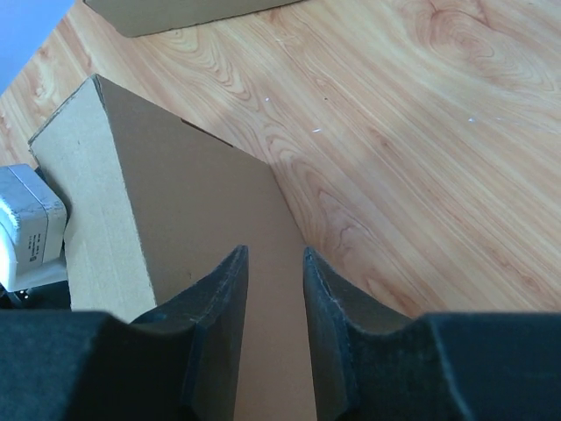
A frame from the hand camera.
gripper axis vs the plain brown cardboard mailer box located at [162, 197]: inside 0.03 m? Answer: no
